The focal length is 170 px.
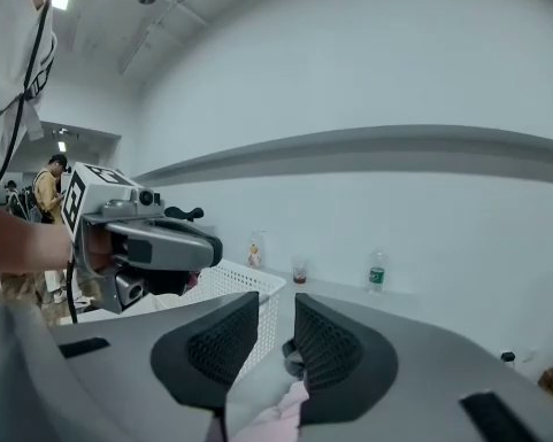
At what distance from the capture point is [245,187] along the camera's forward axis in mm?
1129

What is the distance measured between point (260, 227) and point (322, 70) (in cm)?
94.5

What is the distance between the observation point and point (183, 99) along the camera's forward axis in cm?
125.9

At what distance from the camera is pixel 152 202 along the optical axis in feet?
0.572

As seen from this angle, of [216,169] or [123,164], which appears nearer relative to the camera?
[216,169]

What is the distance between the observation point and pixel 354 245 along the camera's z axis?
81.0cm

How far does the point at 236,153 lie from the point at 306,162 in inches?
18.52

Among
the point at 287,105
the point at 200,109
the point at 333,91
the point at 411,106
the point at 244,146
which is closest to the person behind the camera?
the point at 411,106

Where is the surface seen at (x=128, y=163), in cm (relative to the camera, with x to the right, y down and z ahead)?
(-221.3, -83.5, 203.7)

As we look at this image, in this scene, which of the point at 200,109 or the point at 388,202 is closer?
the point at 388,202

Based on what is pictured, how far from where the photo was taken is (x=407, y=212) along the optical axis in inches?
26.52

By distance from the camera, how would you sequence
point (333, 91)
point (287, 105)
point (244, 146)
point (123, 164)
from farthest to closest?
point (123, 164) → point (244, 146) → point (287, 105) → point (333, 91)

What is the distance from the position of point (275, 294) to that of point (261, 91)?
3.346 ft

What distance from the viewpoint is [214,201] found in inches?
51.10

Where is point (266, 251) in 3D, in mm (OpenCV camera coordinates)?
(-65, 196, 1085)

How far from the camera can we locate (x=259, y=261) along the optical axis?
1056 mm

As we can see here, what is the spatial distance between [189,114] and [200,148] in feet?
1.374

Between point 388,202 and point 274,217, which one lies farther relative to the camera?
point 274,217

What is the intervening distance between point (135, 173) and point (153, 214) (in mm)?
2543

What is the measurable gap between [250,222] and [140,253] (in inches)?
40.10

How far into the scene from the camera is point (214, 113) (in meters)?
1.043

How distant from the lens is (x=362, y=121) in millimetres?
604

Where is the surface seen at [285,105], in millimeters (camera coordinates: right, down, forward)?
(47, -587, 773)
